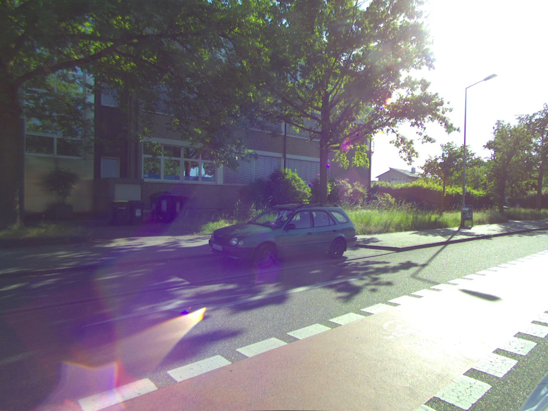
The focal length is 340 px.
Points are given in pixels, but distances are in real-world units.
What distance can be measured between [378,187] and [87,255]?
26957mm

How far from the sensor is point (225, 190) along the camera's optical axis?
22311mm

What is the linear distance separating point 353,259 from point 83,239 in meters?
7.46

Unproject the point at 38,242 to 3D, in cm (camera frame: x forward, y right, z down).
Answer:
(891, -597, 90)

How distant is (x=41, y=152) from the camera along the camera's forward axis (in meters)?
17.7

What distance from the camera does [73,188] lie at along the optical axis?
55.9 feet

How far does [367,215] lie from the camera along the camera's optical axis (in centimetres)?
1645

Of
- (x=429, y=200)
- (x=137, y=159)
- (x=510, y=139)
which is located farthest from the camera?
(x=510, y=139)

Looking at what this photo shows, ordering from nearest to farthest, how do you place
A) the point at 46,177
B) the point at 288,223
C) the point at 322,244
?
the point at 322,244 < the point at 288,223 < the point at 46,177

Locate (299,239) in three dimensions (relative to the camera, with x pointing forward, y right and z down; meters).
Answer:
(8.29, 0.63, 0.79)

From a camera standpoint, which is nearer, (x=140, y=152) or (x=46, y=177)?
(x=46, y=177)

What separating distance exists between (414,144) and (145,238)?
14830 mm

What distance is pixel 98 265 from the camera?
24.0 feet

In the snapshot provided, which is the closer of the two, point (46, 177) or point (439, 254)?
point (439, 254)

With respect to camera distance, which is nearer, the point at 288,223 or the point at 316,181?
the point at 288,223

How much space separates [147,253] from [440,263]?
734 centimetres

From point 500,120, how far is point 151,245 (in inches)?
1377

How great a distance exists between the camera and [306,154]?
2671 centimetres

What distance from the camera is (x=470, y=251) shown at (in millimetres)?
10417

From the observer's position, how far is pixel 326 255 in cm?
943

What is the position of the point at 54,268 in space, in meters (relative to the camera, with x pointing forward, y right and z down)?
(6.88, -4.30, 1.19)

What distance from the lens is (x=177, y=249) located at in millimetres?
9148

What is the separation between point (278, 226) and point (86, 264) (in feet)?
13.6
